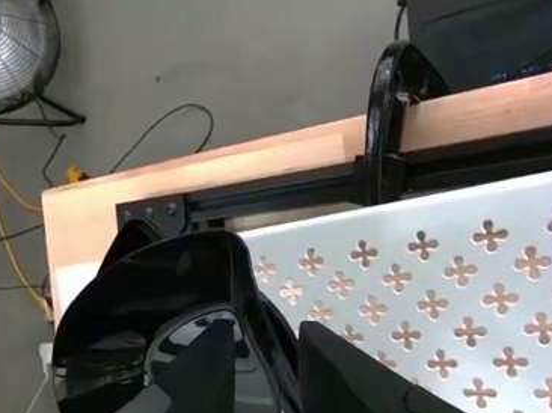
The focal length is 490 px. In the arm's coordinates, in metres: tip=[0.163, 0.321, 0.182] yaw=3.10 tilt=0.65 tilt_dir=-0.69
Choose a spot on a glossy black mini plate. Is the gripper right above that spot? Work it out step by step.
Glossy black mini plate: pixel (150, 326)
Going straight down, the gripper lands at: (283, 344)
Offset right in the picture ≈ -0.041 m
Offset up in the picture ≈ 0.002 m
Picture right, in the arm's axes = (cos(yaw), sin(yaw)) = (cos(3.10), sin(3.10)) = (-0.999, 0.042)
Picture up, in the arm's axes = (-sin(yaw), cos(yaw)) = (-0.042, -0.999)
Move = offset right · picture right + offset up · picture up = -0.041 · (-0.999, 0.042) + 0.002 · (-0.042, -0.999) = (0.041, -0.004) m
Target = tip + move = (0.163, 0.321) + (0.041, -0.004) = (0.204, 0.317) m
Length of the move = √(0.041² + (-0.004)²) = 0.041 m
Lined up (within 0.02 m)? 0.041 ≥ 0.02, so no
